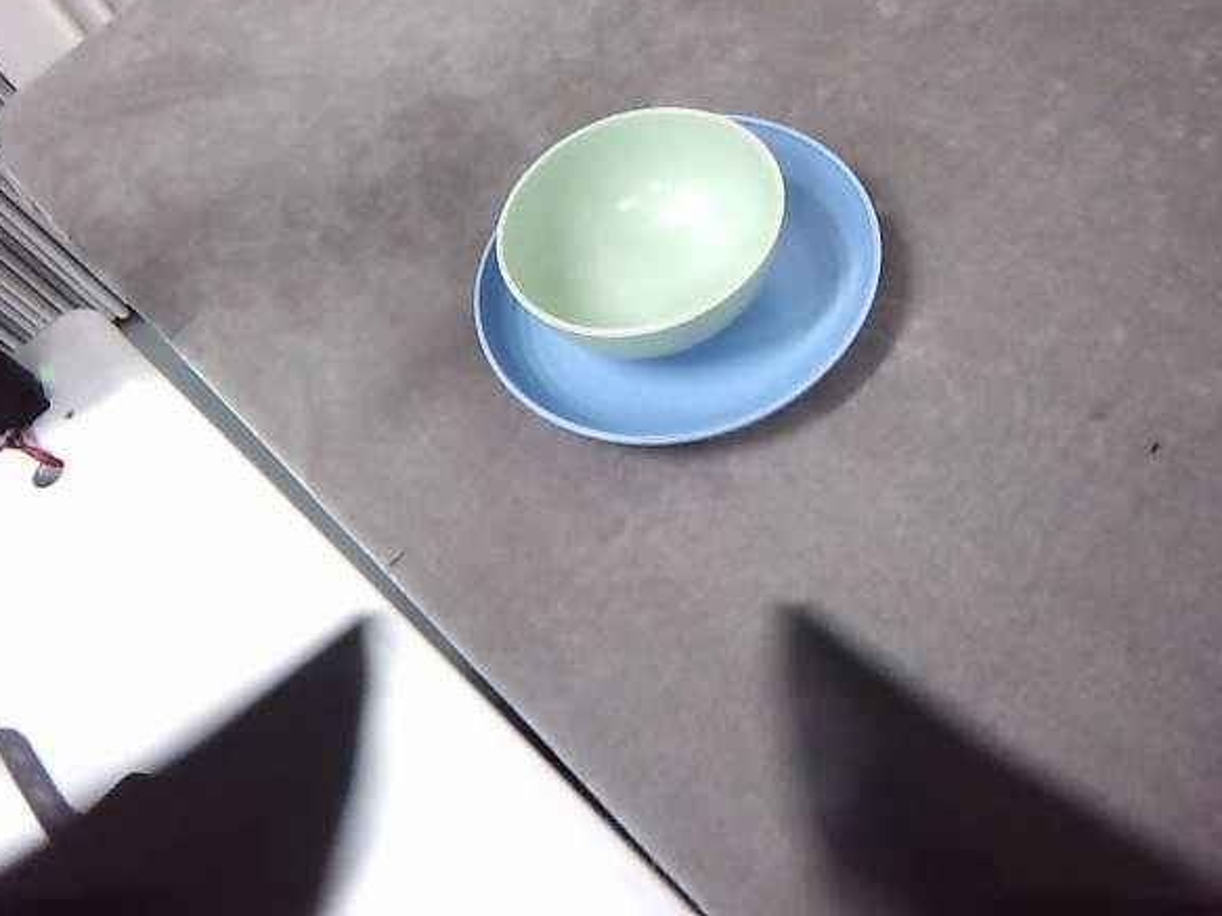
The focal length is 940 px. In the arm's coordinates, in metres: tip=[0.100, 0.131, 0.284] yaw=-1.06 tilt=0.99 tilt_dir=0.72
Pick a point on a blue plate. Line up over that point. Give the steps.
Blue plate: at (709, 390)
Going straight down, the gripper lands at: (791, 894)
Gap right in the image ≈ -0.011 m
Gap up in the image ≈ 0.208 m
Image right, in the arm's axes = (cos(yaw), sin(yaw)) = (cos(-1.06), sin(-1.06)) = (0.489, -0.872)
Image up, in the arm's axes = (-sin(yaw), cos(yaw)) = (0.872, 0.489)
Move = gap right × image right + gap up × image up = -0.011 × (0.489, -0.872) + 0.208 × (0.872, 0.489) = (0.176, 0.111) m
Target = tip + move = (0.100, 0.131) + (0.176, 0.111) = (0.276, 0.242) m
Length of the move = √(0.176² + 0.111²) = 0.208 m
Lined up before moving (within 0.02 m)? 0.208 ≥ 0.02, so no
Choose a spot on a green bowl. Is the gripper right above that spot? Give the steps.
Green bowl: at (638, 229)
Going straight down, the gripper lands at: (791, 894)
Gap right in the image ≈ -0.039 m
Gap up in the image ≈ 0.304 m
Image right, in the arm's axes = (cos(yaw), sin(yaw)) = (cos(-1.06), sin(-1.06)) = (0.489, -0.872)
Image up, in the arm's axes = (-sin(yaw), cos(yaw)) = (0.872, 0.489)
Move = gap right × image right + gap up × image up = -0.039 × (0.489, -0.872) + 0.304 × (0.872, 0.489) = (0.246, 0.183) m
Target = tip + move = (0.100, 0.131) + (0.246, 0.183) = (0.346, 0.314) m
Length of the move = √(0.246² + 0.183²) = 0.307 m
Lined up (within 0.02 m)? 0.307 ≥ 0.02, so no
